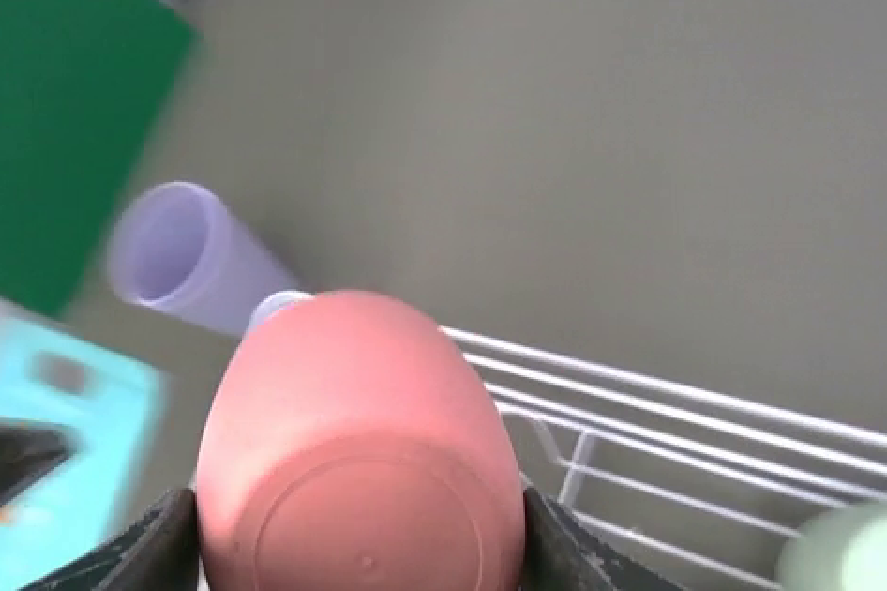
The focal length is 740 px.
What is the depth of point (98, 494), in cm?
62.7
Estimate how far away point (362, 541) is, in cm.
11.6
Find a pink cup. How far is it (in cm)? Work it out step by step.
Pixel: (360, 483)
Endpoints: (198, 509), (520, 479)
Span in pixels = √((520 - 198)² + (509 - 479)²) = 323 px
Physical span ≈ 5.4 cm
Depth = focal length × physical span / span in pixels = 740 × 5.4 / 323 = 12.4 cm
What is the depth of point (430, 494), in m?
0.114
